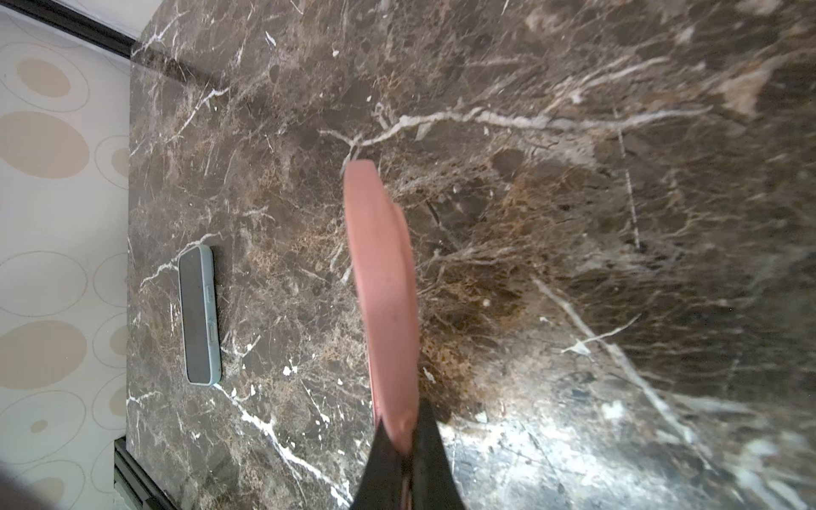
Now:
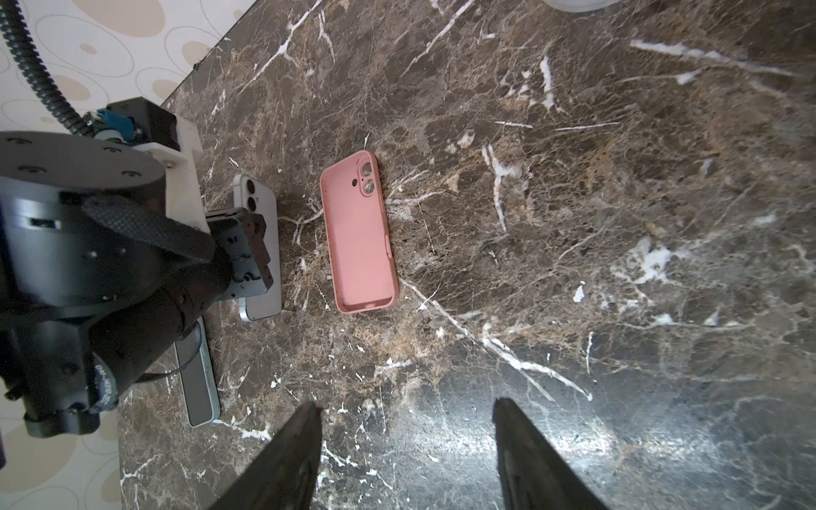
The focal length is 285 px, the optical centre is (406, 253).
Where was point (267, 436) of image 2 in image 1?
[271, 433]
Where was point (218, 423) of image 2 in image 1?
[218, 389]
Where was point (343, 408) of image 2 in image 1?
hidden
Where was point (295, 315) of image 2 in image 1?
[329, 287]
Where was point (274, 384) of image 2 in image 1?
[288, 371]
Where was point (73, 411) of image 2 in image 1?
out of view
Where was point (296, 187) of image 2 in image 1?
[357, 83]
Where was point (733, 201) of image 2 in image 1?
out of view
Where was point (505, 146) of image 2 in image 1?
out of view
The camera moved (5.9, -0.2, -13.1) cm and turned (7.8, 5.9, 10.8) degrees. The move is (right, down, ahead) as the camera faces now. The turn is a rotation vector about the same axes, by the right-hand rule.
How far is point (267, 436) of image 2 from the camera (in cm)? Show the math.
Match in image 1: (271, 433)
Lens distortion: small, but non-square pixels can throw off triangulation
Depth by eye ~ 35.8 cm
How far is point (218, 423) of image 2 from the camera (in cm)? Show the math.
Match in image 1: (218, 389)
Lens distortion: small, but non-square pixels can throw off triangulation
Depth by eye ~ 40.8 cm
